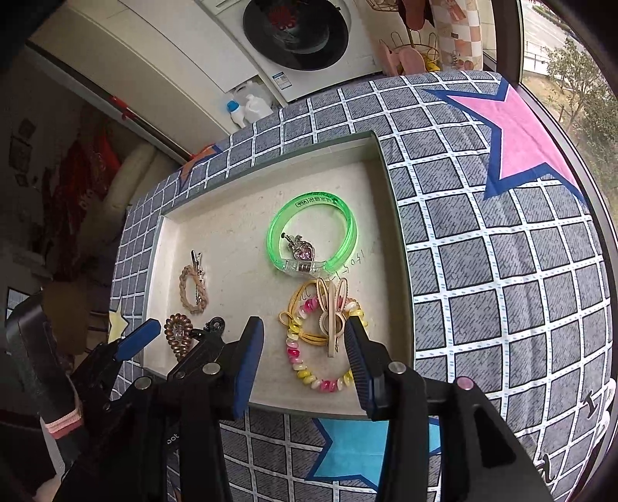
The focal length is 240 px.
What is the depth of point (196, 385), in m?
0.066
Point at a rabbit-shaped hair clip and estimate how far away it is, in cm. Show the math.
Position in the image: (331, 300)
Edge pixels: (332, 280), (332, 357)
Size in pixels = 357 − 280 = 77 px
Physical size ≈ 5.4 cm
Depth = focal length × physical size / size in pixels = 240 × 5.4 / 77 = 16.8 cm
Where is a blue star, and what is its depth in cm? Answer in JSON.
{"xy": [346, 457], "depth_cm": 13.5}
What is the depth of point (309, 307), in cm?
18.0
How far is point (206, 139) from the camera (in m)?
0.989
